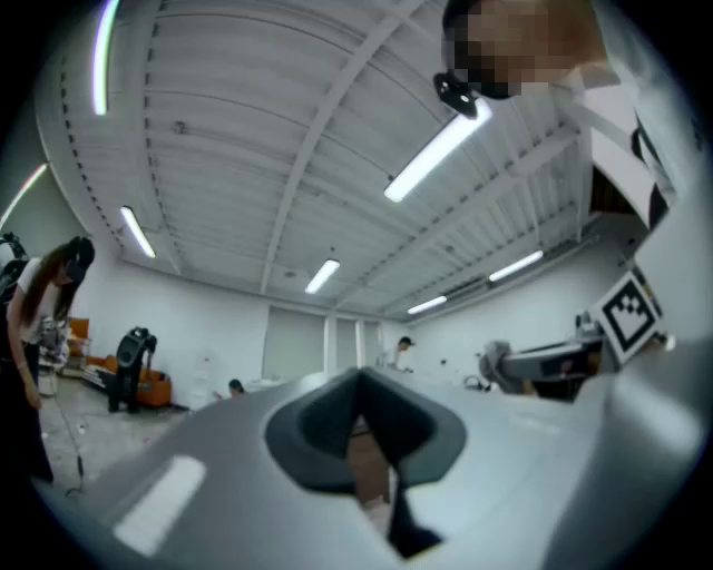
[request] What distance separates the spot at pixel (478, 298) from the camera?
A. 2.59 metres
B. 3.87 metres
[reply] B. 3.87 metres
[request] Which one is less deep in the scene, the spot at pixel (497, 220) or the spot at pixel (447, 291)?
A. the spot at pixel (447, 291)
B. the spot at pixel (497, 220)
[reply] B. the spot at pixel (497, 220)
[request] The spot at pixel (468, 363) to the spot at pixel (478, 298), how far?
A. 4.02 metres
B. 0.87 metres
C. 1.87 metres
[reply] C. 1.87 metres
